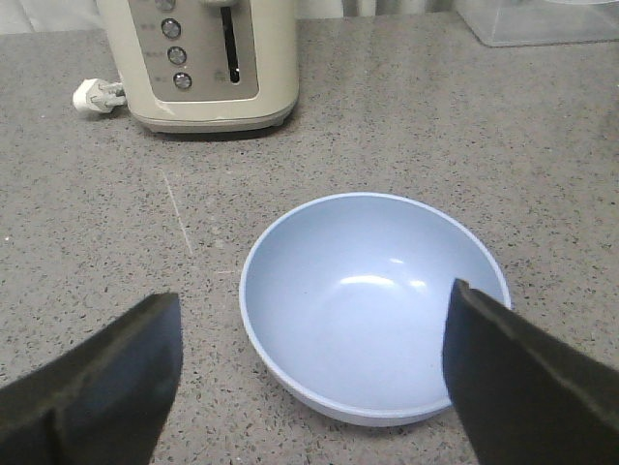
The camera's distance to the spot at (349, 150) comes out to 410 millimeters.
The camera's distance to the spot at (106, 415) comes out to 77 millimeters.
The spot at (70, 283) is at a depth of 313 millimeters.
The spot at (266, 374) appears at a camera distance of 267 millimeters.
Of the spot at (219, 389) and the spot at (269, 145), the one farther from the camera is the spot at (269, 145).
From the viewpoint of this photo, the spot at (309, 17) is 605 millimeters away.
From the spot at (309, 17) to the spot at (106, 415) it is 597 millimeters.
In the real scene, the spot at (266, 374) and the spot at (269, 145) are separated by 212 millimeters, point to point.
